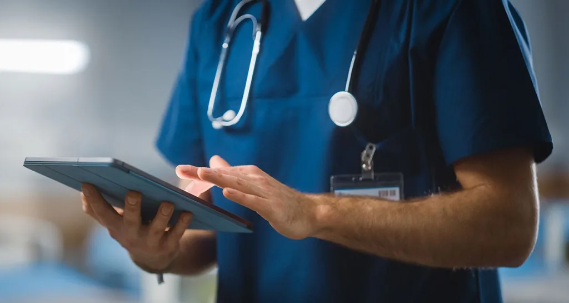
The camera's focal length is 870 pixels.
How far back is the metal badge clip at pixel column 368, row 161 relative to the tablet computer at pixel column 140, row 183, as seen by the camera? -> It's 155 mm deeper.
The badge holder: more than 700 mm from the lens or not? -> yes
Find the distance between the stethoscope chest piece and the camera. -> The camera is 1078 mm from the stethoscope chest piece.
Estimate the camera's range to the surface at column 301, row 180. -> 1140 mm.
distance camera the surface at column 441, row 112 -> The surface at column 441, row 112 sits about 1059 mm away.
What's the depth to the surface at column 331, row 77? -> Estimated at 1124 mm.
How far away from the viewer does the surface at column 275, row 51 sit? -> Roughly 1180 mm.
